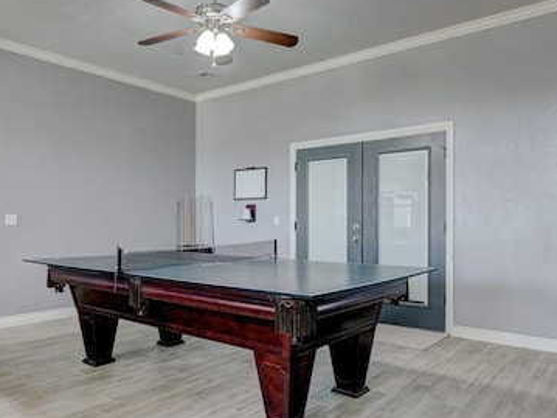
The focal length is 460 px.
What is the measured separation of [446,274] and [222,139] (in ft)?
12.0

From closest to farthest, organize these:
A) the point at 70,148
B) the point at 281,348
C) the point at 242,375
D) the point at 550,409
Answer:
1. the point at 281,348
2. the point at 550,409
3. the point at 242,375
4. the point at 70,148

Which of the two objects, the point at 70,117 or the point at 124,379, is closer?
the point at 124,379

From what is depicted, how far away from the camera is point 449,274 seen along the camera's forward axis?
4.72 m

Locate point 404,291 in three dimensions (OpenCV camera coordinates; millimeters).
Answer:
(775, 517, 2881)

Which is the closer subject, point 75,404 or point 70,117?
point 75,404

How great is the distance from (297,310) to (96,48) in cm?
439

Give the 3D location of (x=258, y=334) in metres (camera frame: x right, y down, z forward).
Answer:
(-0.11, 0.68, 2.43)

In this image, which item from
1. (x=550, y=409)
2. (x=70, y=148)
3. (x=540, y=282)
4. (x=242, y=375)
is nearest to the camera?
(x=550, y=409)

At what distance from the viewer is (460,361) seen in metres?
3.83

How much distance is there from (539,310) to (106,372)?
374 cm

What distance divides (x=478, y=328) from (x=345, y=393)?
7.04 feet

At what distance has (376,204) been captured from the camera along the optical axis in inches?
208

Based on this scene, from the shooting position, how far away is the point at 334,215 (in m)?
5.62

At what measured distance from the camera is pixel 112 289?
3.08 metres

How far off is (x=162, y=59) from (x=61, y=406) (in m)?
4.12

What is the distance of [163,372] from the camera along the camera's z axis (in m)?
3.40

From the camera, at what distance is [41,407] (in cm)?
269

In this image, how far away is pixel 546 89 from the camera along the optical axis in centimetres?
428

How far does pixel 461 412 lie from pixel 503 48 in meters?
3.39

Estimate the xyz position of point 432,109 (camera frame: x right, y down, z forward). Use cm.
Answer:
(158, -101, 493)

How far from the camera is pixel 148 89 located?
6.43 metres

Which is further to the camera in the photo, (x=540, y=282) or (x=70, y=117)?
(x=70, y=117)
